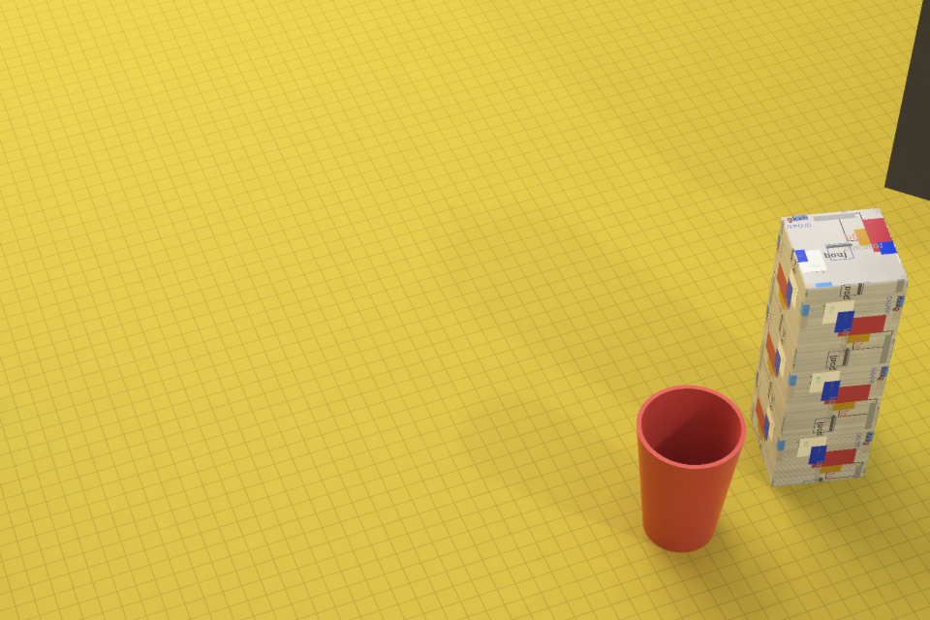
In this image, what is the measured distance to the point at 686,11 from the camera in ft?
5.643

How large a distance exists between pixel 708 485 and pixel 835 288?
0.150 metres

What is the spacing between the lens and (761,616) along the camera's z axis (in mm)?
1286

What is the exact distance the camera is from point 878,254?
1.239 meters

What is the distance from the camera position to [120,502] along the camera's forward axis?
135.0 cm

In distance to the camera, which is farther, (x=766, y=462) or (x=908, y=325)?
(x=908, y=325)

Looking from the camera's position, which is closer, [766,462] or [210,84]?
[766,462]

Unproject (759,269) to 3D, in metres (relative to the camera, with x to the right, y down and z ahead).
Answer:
(0.222, -0.030, 1.503)

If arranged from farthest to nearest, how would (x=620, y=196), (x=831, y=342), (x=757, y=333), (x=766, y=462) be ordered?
(x=620, y=196) > (x=757, y=333) > (x=766, y=462) > (x=831, y=342)

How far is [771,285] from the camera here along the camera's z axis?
1.304 metres

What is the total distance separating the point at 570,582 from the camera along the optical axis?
1.304 metres

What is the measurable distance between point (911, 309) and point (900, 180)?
14.0 centimetres

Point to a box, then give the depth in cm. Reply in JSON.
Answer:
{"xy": [826, 345], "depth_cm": 125.8}

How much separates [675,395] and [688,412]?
18 millimetres

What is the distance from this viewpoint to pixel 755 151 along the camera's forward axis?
62.80 inches

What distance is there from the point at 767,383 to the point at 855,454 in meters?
0.077

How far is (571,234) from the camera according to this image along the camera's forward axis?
1.529 metres

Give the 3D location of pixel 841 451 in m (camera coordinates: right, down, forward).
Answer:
(0.253, 0.095, 1.340)
